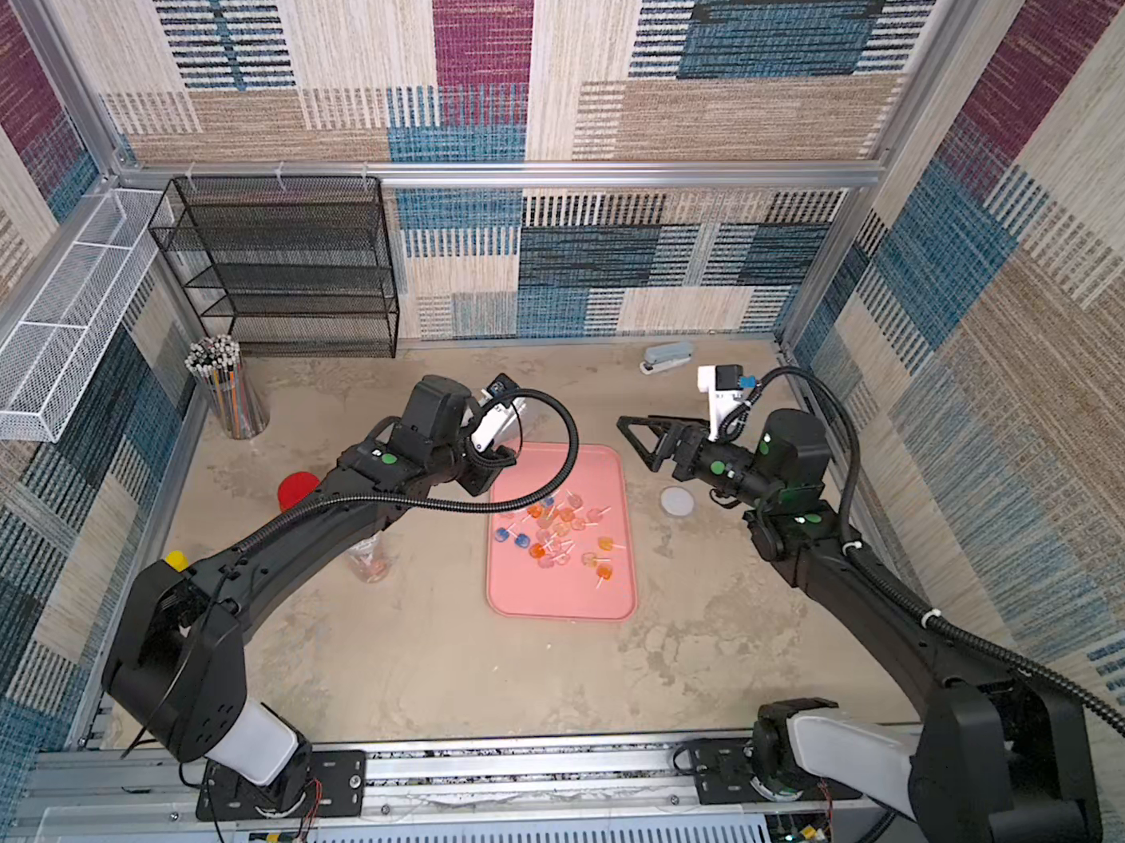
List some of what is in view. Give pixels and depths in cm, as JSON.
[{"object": "white jar lid", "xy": [674, 500], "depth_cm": 100.5}, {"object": "white wire mesh basket", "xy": [111, 247], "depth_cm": 89.4}, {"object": "black wire shelf rack", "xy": [281, 266], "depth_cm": 112.5}, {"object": "cup of coloured pencils", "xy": [219, 359], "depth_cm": 95.9}]
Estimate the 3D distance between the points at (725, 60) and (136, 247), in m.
0.86
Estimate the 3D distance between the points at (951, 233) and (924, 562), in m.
0.48
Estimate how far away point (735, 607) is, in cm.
89.2
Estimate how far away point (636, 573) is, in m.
0.91
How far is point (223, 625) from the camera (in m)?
0.43
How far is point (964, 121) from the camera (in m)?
0.81
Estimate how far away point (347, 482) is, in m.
0.58
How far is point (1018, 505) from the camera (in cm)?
74.6
